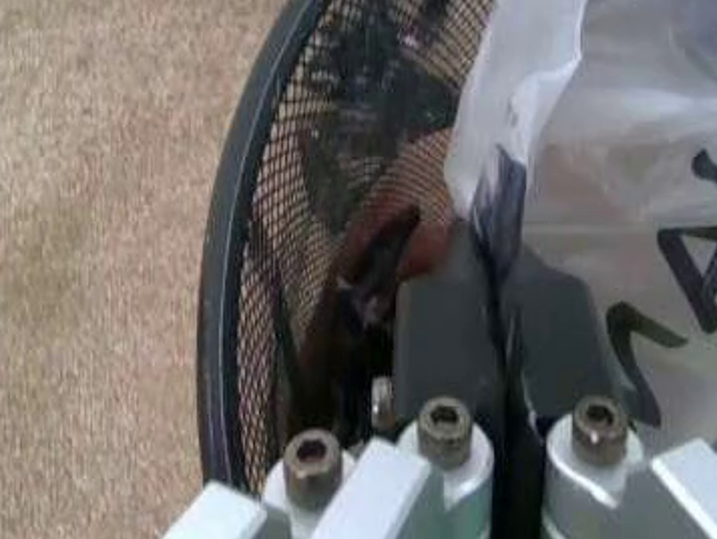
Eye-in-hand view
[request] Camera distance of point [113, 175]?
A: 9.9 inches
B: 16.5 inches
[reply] B
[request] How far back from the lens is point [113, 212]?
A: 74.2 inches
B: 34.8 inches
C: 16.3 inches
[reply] C
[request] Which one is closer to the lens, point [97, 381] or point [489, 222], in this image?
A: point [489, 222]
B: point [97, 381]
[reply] A
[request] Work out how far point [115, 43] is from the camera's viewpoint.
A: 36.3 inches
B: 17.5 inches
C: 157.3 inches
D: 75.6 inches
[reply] B
